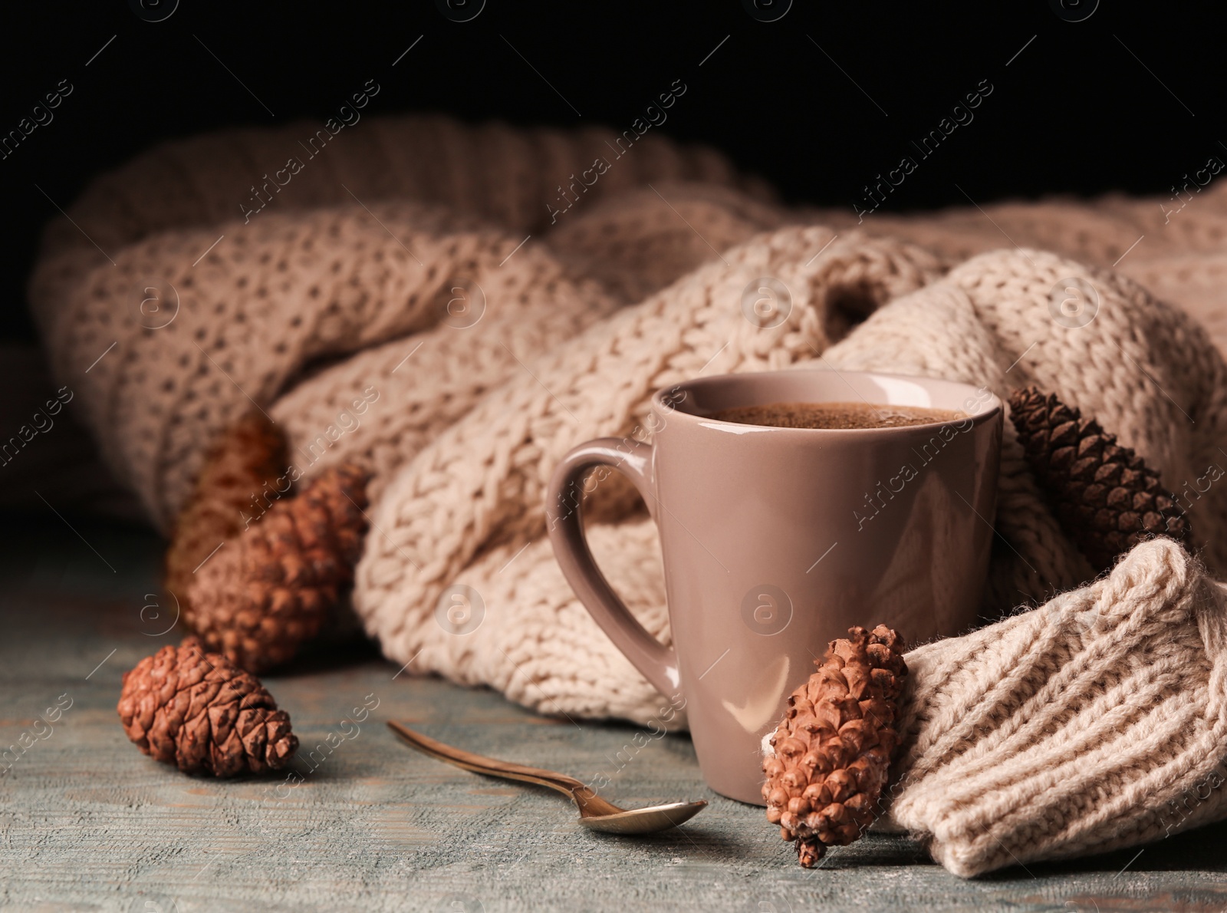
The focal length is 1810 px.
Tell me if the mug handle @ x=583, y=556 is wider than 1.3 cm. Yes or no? yes
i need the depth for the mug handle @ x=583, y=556 47.6 cm
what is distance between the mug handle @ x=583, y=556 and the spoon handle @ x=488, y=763 5.9 cm
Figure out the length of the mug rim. 8.6 cm
